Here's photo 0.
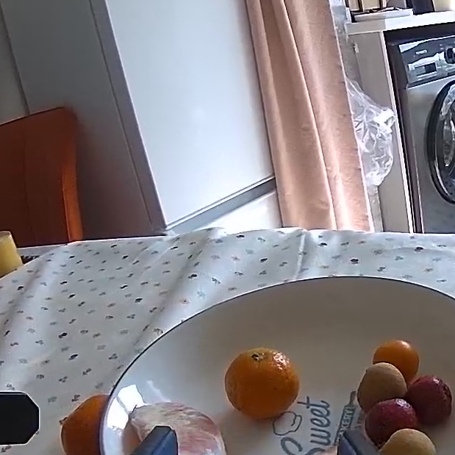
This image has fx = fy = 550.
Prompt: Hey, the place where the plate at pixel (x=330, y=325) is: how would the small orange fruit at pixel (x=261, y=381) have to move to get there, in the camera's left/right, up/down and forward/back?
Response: Right: 4.4 centimetres, up: 2.8 centimetres, forward: 5.3 centimetres.

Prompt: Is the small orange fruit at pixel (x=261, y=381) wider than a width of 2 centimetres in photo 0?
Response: Yes.

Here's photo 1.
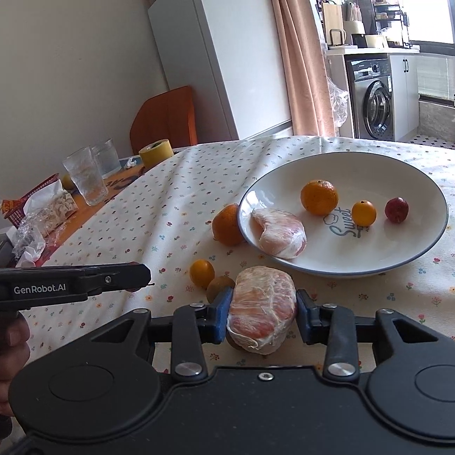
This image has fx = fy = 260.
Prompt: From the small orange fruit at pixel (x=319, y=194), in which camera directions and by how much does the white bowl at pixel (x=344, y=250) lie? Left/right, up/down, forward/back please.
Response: Right: 1.8 centimetres, down: 5.4 centimetres, back: 2.9 centimetres.

